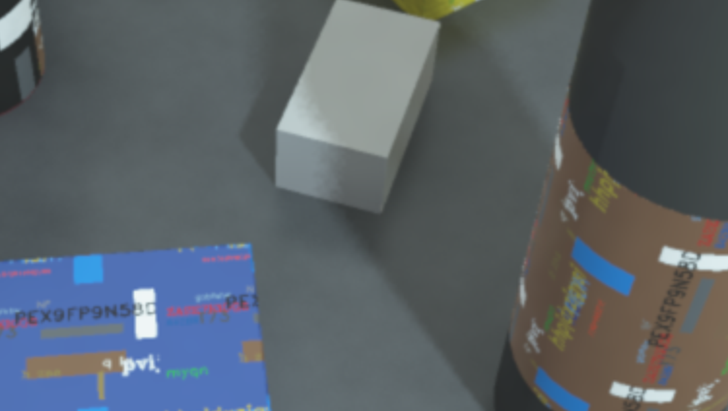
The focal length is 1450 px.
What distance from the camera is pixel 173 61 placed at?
61.2 cm

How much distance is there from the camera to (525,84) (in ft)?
2.018

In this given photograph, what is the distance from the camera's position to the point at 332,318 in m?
0.532

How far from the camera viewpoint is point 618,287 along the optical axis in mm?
407

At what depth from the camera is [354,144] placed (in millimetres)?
543

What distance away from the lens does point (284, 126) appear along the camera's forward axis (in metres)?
0.546

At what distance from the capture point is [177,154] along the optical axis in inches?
22.77

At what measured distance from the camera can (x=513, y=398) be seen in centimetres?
48.6

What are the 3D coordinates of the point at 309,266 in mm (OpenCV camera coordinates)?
(-21, 23, 546)

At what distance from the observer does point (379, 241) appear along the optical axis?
55.6 cm
